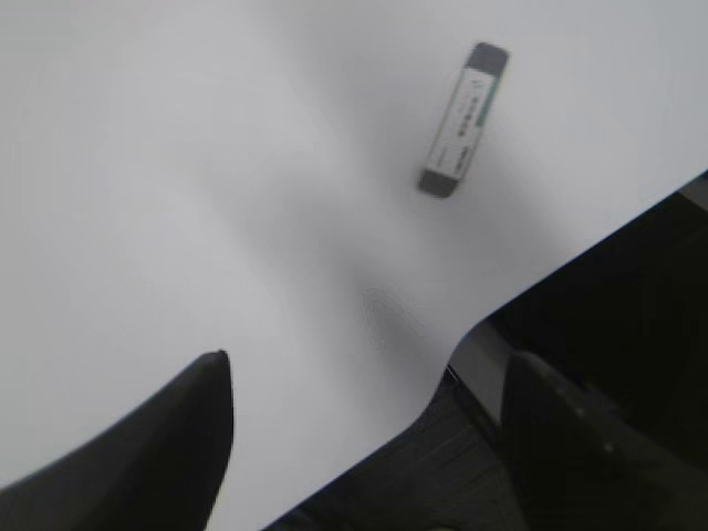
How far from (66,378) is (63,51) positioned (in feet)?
0.476

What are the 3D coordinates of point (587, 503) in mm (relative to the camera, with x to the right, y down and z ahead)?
(34, 38, 80)

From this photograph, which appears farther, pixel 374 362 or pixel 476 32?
pixel 374 362

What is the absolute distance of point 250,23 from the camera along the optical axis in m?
0.225

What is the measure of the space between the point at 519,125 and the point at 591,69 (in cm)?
3.7

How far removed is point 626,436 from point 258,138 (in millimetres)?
187

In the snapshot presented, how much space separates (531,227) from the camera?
245 millimetres

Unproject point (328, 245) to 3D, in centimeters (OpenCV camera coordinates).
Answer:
(-1.2, 0.0, 24.4)

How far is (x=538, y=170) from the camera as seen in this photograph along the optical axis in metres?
0.240

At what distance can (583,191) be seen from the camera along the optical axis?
0.242m

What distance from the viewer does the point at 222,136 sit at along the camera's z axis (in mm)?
233

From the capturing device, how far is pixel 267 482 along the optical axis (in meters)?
0.268

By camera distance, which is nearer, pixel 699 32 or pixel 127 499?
pixel 127 499

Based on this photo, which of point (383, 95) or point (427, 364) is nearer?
point (383, 95)

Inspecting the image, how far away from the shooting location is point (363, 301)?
250 millimetres

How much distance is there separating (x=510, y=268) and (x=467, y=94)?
0.263ft

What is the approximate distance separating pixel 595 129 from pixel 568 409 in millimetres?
178

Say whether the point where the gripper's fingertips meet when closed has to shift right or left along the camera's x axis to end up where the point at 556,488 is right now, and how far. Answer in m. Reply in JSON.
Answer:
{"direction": "right", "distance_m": 0.031}

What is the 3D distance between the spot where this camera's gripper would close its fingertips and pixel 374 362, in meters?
0.138

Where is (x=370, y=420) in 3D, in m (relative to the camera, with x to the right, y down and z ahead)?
(0.008, 0.085, 0.262)

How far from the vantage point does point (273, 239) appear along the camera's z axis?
24.3cm

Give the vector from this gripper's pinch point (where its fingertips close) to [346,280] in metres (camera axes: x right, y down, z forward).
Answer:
(-0.006, -0.019, 0.128)

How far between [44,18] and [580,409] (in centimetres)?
24.1

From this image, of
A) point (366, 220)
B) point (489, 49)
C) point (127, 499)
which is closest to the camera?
point (127, 499)

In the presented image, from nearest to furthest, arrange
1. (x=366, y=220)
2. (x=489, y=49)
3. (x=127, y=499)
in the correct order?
(x=127, y=499) → (x=489, y=49) → (x=366, y=220)

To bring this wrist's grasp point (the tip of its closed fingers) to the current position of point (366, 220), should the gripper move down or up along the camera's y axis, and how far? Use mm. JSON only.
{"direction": "up", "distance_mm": 46}

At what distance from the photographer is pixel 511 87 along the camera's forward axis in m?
0.232
